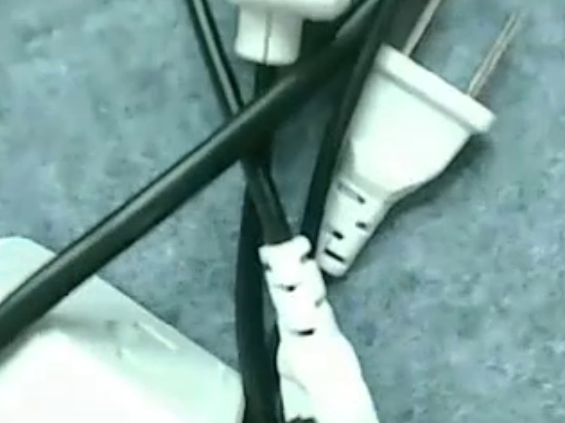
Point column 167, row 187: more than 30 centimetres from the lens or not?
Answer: No.
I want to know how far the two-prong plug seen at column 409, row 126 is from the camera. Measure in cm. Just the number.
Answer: 14.4
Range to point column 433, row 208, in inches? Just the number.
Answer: 6.3
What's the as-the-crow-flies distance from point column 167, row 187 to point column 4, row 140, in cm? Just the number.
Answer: 4.2
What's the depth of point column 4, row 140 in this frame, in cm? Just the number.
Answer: 16.0
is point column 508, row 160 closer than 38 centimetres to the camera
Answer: Yes.
